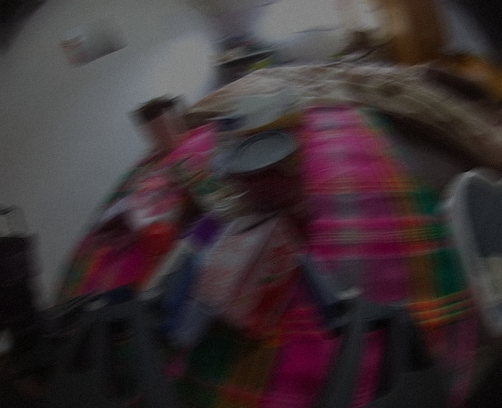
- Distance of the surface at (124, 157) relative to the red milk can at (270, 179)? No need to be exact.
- 1374mm
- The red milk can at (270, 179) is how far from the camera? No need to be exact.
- 115mm
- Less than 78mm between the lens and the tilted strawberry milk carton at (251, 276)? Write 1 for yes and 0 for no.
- 0
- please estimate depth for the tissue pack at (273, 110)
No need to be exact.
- 298mm
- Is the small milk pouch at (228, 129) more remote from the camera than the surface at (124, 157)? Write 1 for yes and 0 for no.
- 0
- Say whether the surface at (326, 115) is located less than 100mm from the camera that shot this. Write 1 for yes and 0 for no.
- 0
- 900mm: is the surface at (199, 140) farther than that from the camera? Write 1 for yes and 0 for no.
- 0
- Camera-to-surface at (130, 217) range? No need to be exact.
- 209mm
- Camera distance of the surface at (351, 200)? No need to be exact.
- 173mm
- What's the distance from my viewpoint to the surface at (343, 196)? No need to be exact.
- 180mm
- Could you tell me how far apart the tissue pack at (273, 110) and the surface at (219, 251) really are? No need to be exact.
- 268mm
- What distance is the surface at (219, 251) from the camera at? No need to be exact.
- 128mm
